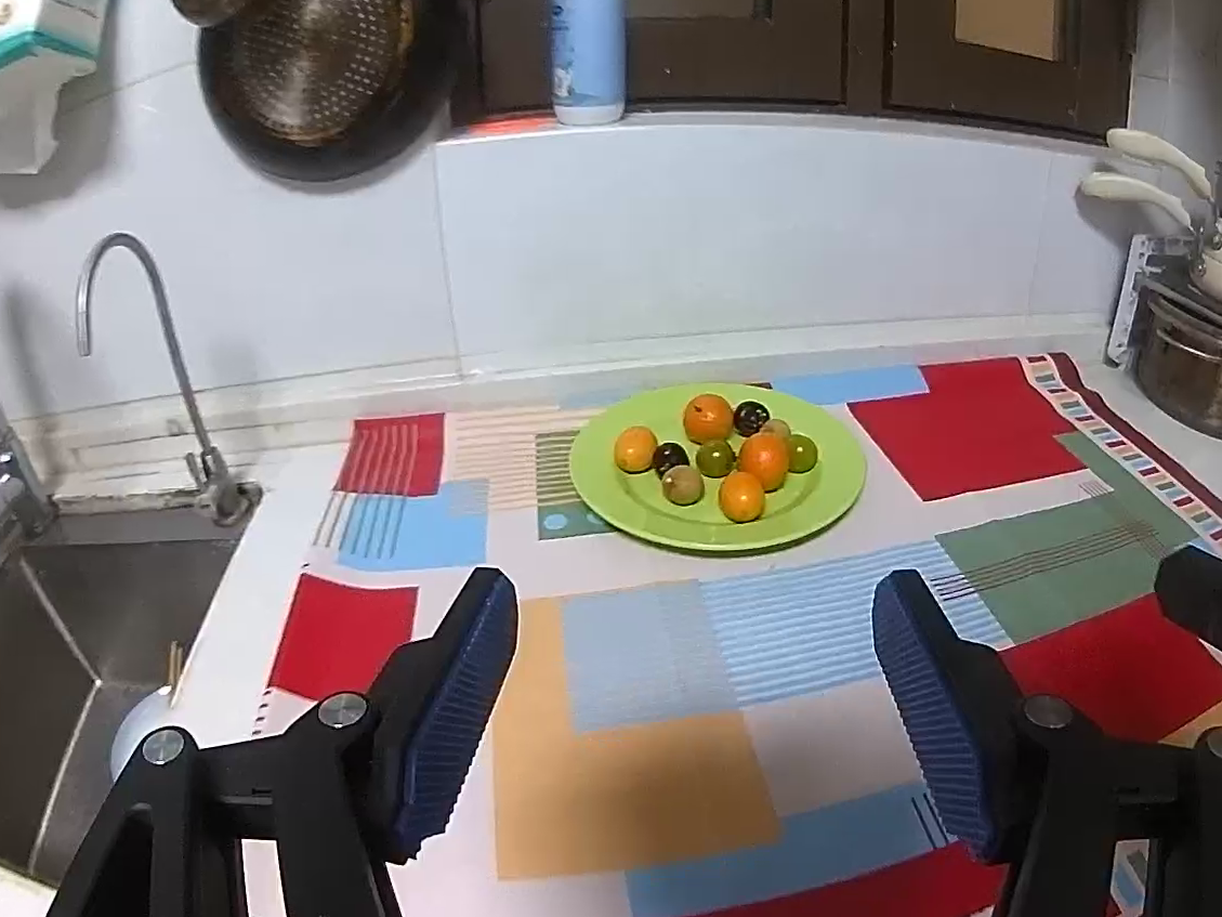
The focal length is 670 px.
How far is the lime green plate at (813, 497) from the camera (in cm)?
49.1
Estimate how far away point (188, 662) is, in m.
0.304
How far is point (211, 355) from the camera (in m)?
0.493
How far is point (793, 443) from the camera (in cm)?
49.5
